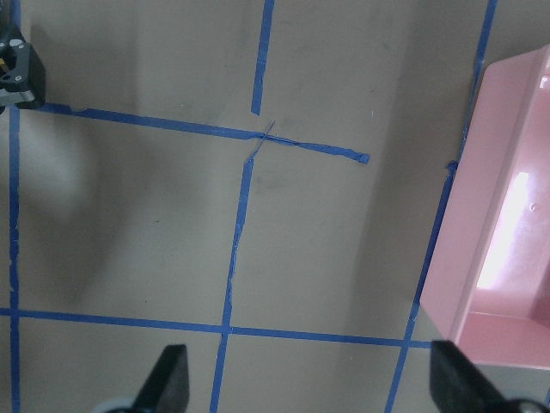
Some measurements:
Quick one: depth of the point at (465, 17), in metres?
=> 0.424 metres
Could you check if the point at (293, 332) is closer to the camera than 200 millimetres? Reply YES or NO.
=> NO
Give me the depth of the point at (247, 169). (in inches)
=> 17.4 inches
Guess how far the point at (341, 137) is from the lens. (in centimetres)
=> 44.3 centimetres
